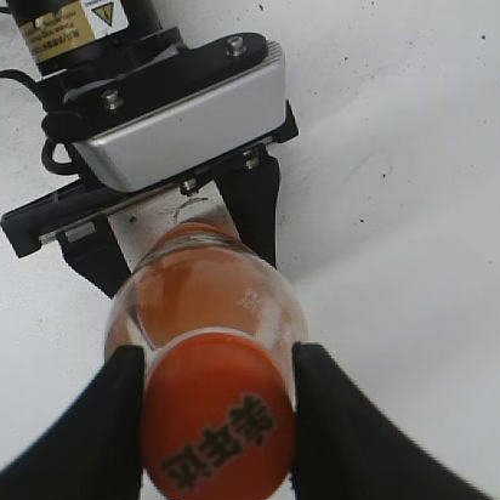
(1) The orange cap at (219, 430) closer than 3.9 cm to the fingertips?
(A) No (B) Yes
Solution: B
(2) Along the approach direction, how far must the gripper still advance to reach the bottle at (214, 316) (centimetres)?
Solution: 1.9 cm
